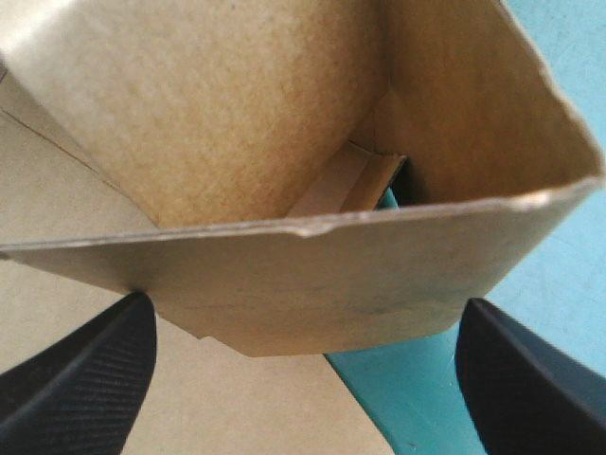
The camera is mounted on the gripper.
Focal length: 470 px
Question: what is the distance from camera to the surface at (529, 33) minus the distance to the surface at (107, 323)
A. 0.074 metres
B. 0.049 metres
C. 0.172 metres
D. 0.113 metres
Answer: C

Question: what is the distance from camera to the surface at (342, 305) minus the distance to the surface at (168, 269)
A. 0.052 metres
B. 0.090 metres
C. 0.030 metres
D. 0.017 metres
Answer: C

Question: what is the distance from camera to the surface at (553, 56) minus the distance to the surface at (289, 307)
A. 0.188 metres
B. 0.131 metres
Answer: B

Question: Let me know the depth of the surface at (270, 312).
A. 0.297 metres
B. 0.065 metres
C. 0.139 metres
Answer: C

